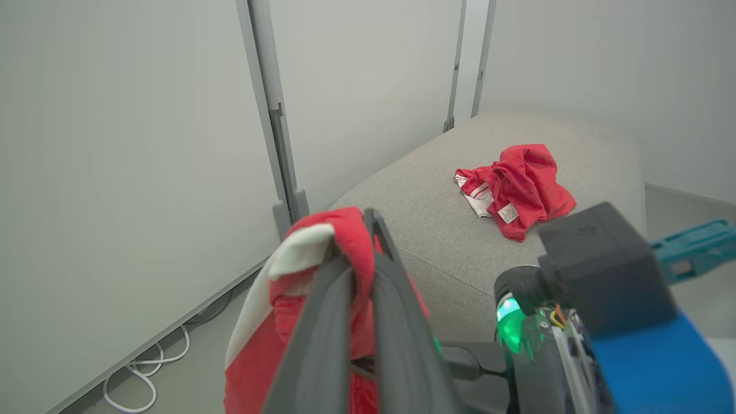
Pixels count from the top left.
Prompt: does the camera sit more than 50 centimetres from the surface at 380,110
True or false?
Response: True.

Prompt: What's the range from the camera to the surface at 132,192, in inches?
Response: 20.0 inches.

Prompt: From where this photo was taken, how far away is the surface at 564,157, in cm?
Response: 67.8 centimetres or so.

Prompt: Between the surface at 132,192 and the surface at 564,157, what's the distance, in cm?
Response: Somewhere around 94.3 centimetres.

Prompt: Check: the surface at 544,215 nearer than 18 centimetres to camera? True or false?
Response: False.

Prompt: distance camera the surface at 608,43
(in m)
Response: The surface at 608,43 sits about 0.971 metres away.

